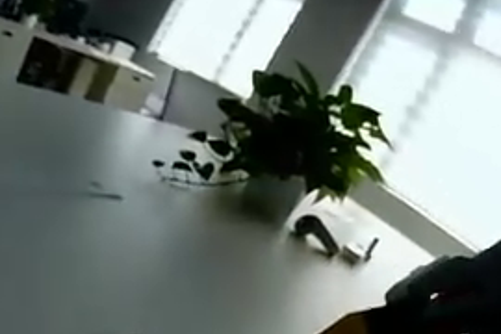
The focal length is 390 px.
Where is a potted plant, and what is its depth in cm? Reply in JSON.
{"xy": [299, 143], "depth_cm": 84.6}
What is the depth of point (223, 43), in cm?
334.7
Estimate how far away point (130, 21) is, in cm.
408.0
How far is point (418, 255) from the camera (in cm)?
156.4
